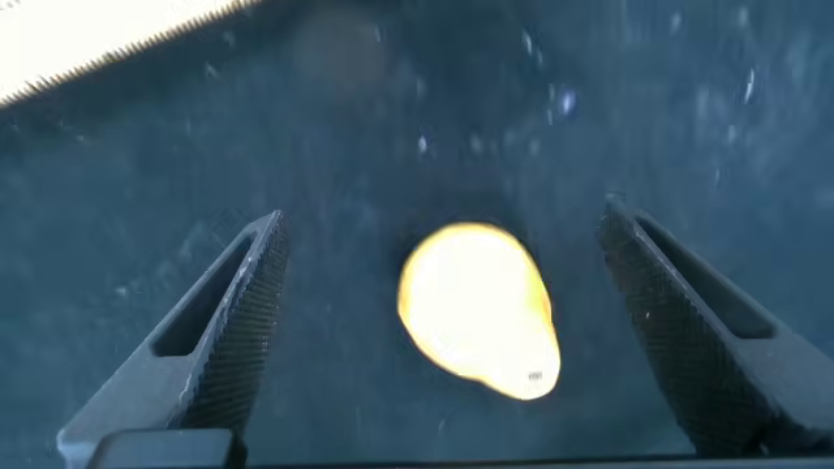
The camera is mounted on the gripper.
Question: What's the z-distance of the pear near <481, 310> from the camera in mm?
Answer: 164 mm

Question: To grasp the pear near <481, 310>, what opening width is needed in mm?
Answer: 72 mm

